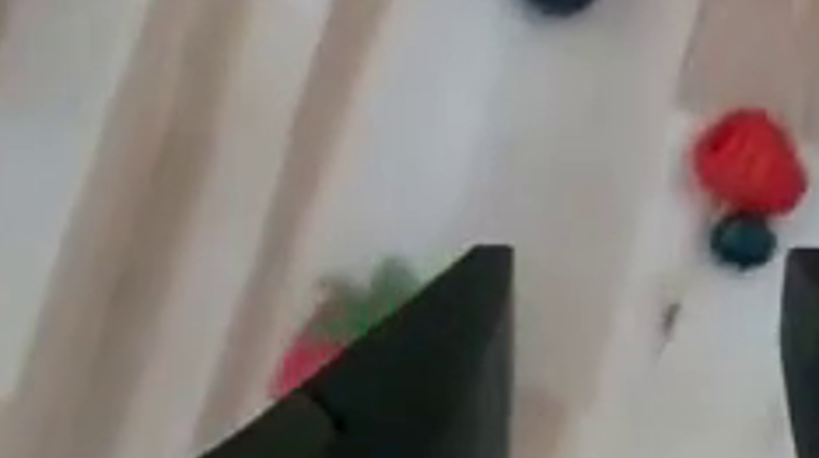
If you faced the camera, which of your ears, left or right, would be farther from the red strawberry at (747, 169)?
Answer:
Right
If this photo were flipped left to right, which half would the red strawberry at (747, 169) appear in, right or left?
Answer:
Left
